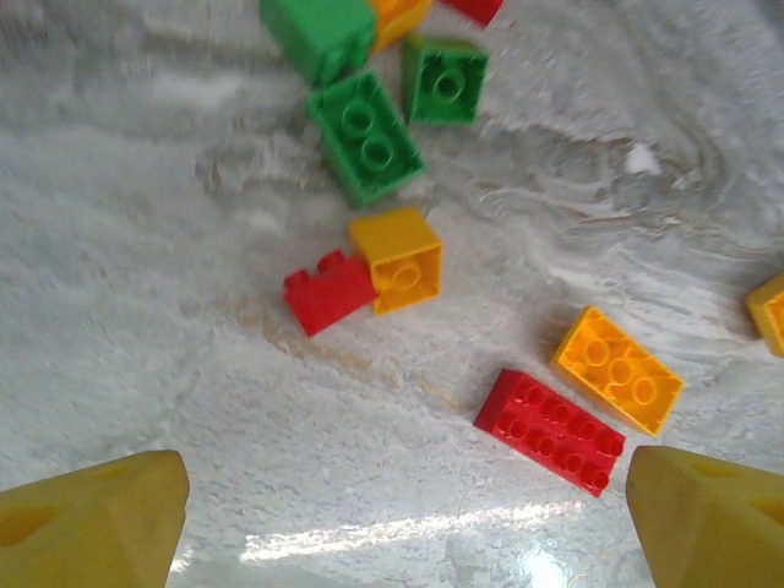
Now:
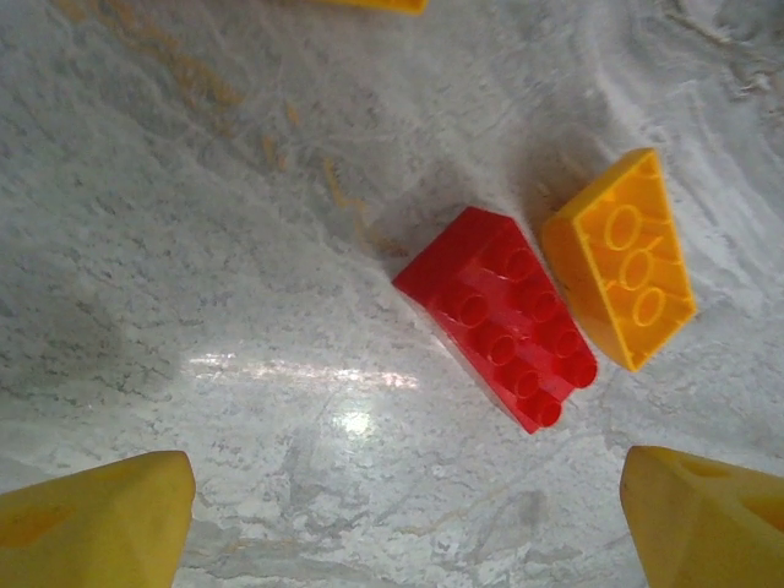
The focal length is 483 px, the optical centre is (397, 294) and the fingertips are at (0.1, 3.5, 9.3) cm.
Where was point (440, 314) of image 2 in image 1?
[501, 435]
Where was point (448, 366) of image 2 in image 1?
[529, 467]
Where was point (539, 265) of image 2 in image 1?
[550, 390]
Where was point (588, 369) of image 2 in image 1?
[615, 442]
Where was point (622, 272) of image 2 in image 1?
[610, 376]
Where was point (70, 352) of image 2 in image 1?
[325, 507]
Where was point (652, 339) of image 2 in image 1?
[660, 410]
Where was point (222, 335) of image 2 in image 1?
[391, 480]
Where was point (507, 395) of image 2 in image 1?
[568, 474]
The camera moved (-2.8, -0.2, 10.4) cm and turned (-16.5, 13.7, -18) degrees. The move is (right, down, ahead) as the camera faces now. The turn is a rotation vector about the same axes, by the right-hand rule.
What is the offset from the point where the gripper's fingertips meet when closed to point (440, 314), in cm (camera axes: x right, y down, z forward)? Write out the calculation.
In image 1: (501, 435)
Lens distortion: small
Corrected for the turn = (501, 435) rotated by (16.5, -13.7, 18) degrees = (359, 299)
Shift in x = 359 − 440 = -81 px
Pixels from centre = 359 − 397 = -38 px
Depth = (focal length × move right − pixels from centre × move ahead) ÷ shift = (483 × (-2.8) − (-38) × 10.4) ÷ (-81) = (-1352.4 − (-395.2)) ÷ (-81) = -957.2 ÷ (-81) = 11.8 cm
Right of the camera = (x − centre x) × depth ÷ focal length = (440 − 397) × 11.8 ÷ 483 = 1.1 cm
Down from the camera = (y − centre y) × depth ÷ focal length = (314 − 294) × 11.8 ÷ 483 = 0.5 cm
Offset = (right, down, depth) − fingertips = (1.1, 0.5, 11.8) − (0.1, 3.5, 9.3) = (1.0, -3.0, 2.5) cm
If I closed now, would that point be between the fingertips? no
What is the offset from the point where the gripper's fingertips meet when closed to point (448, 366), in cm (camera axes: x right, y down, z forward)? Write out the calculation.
In image 1: (529, 467)
Lens distortion: small
Corrected for the turn = (529, 467) rotated by (16.5, -13.7, 18) degrees = (373, 332)
Shift in x = 373 − 448 = -75 px
Pixels from centre = 373 − 397 = -24 px
Depth = (focal length × move right − pixels from centre × move ahead) ÷ shift = (483 × (-2.8) − (-24) × 10.4) ÷ (-75) = (-1352.4 − (-249.6)) ÷ (-75) = -1102.8 ÷ (-75) = 14.7 cm
Right of the camera = (x − centre x) × depth ÷ focal length = (448 − 397) × 14.7 ÷ 483 = 1.6 cm
Down from the camera = (y − centre y) × depth ÷ focal length = (366 − 294) × 14.7 ÷ 483 = 2.2 cm
Offset = (right, down, depth) − fingertips = (1.6, 2.2, 14.7) − (0.1, 3.5, 9.3) = (1.5, -1.3, 5.4) cm
If I closed now, would that point be between the fingertips? no
